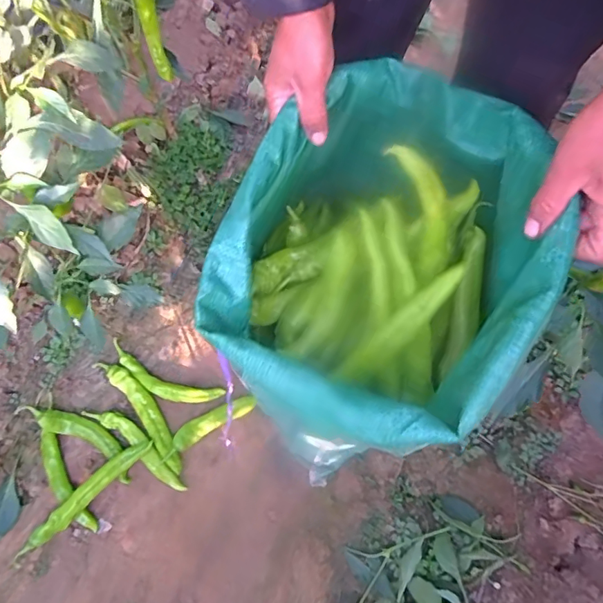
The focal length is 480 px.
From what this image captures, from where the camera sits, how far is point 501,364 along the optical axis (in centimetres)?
38.6

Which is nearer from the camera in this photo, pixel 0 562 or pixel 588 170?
pixel 588 170

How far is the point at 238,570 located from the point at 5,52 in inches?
44.49

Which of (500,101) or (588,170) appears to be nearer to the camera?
(588,170)

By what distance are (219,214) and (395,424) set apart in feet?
2.579

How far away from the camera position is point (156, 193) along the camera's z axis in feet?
3.669

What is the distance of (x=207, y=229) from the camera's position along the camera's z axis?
106.7cm

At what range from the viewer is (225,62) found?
1260mm

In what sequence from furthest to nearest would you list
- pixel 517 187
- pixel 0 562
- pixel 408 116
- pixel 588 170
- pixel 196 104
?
pixel 196 104 > pixel 0 562 > pixel 408 116 > pixel 517 187 > pixel 588 170

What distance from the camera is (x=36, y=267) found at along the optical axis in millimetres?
625

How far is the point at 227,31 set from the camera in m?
1.272

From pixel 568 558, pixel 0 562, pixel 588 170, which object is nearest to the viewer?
pixel 588 170

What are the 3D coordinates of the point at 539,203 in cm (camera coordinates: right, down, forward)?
(20.3, -8.4, 41.3)

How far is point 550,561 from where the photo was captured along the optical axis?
75.3 cm

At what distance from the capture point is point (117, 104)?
1.154 m

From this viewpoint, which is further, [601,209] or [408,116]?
[408,116]

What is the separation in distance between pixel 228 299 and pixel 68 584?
2.299ft

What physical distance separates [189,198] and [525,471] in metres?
0.887

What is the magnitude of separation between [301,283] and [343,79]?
0.754ft

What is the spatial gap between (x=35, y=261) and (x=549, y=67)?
659mm

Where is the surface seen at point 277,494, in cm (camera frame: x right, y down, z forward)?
(-4.5, 36.1, 90.2)

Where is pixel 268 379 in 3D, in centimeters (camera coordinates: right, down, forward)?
(-2.9, 6.9, 42.7)

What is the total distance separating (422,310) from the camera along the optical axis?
0.472 m
